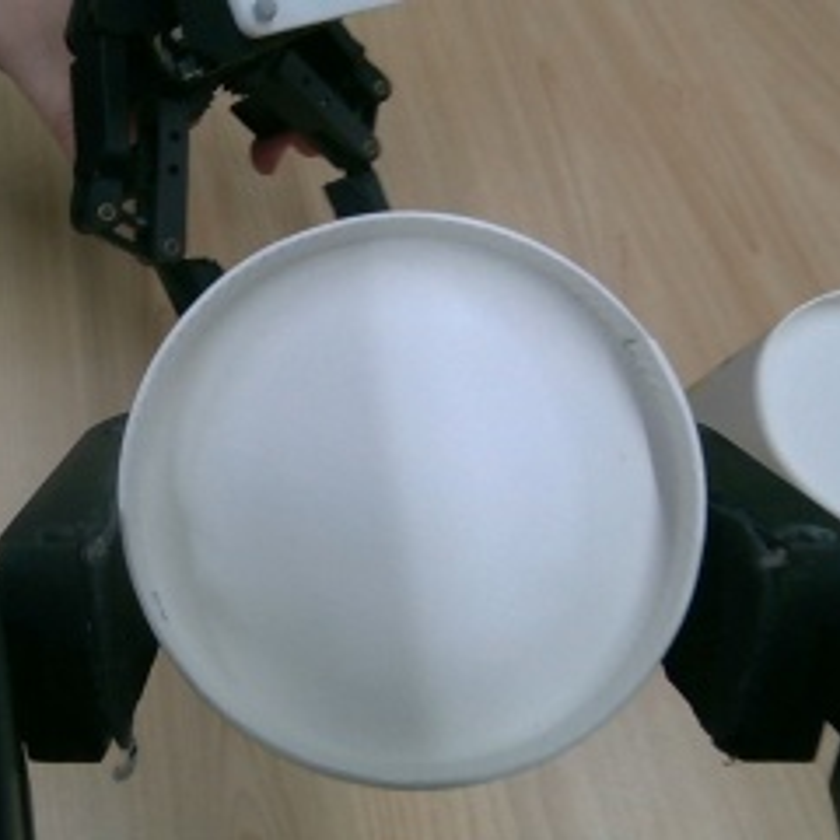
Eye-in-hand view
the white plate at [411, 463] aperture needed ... 5.7 cm
